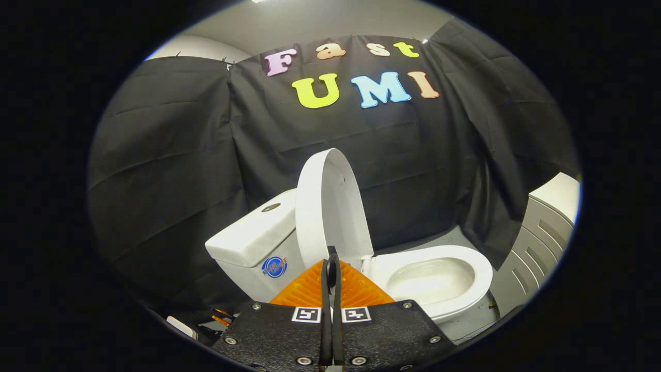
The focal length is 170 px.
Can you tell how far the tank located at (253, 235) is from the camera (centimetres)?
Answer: Approx. 20.2cm
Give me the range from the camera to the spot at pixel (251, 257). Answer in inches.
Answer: Approx. 7.0in
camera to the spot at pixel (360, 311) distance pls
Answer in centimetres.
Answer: Approx. 6.4cm
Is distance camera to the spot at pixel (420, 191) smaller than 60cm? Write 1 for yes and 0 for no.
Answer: 0
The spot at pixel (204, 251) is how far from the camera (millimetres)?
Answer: Approx. 615mm
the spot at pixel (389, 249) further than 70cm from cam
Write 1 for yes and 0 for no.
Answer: 1
